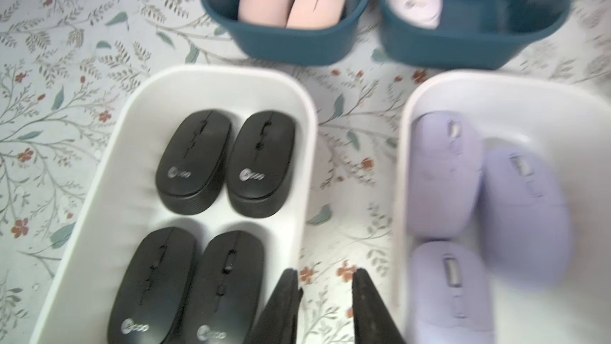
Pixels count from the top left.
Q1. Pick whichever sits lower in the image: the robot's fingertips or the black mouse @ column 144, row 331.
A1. the black mouse @ column 144, row 331

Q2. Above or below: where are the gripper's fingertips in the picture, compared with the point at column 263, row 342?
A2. above

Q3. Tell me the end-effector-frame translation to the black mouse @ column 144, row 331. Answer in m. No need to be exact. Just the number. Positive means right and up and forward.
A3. -0.14, -0.12, 0.04

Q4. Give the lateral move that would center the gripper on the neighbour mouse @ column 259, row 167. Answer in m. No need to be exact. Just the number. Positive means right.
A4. -0.06

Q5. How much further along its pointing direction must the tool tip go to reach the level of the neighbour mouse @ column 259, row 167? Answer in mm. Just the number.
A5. 130

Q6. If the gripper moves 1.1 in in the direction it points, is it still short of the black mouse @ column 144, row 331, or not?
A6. yes

